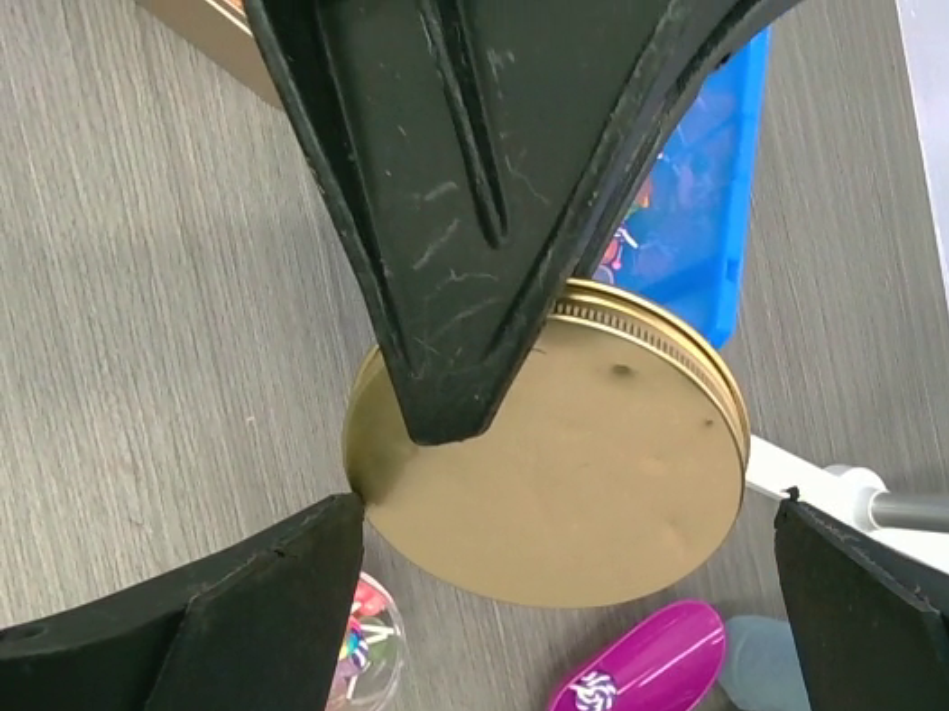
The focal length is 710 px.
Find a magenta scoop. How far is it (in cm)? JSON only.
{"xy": [632, 693], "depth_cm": 41.4}
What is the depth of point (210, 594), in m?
0.089
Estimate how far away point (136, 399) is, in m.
0.336
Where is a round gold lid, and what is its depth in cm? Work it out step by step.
Position in the image: (603, 480)
Edge pixels: (371, 521), (739, 392)
Size in pixels = √((739 − 371)² + (521 − 392)²) = 390 px
True size ≈ 8.3 cm
Depth = focal length × true size ÷ size in pixels = 710 × 8.3 ÷ 390 = 15.1 cm
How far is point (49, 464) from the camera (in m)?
0.322
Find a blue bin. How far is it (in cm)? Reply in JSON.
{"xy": [675, 251], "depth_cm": 39.3}
